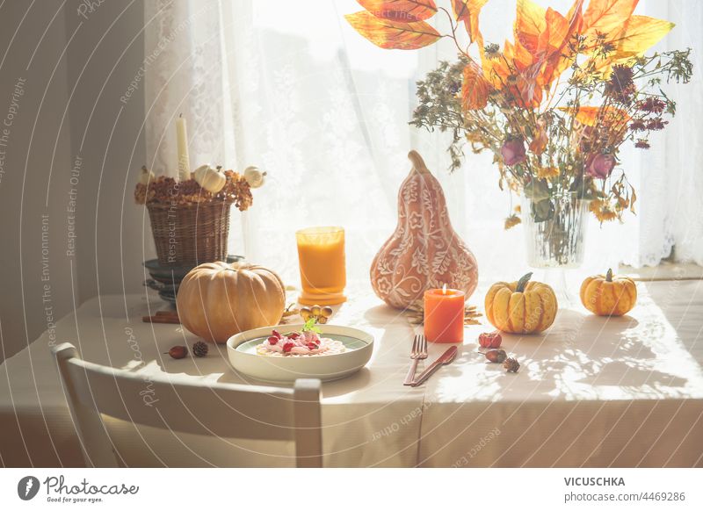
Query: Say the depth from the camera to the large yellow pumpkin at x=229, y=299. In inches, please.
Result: ~78.1 in
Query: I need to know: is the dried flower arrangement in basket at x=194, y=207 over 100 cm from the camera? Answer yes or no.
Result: yes
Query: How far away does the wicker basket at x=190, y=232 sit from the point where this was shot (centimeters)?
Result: ~217.4 cm
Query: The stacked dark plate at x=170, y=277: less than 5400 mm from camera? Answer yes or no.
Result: yes
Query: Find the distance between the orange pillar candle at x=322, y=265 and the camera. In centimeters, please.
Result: ~228.7 cm
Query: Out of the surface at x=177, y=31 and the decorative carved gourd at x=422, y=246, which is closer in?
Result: the decorative carved gourd at x=422, y=246
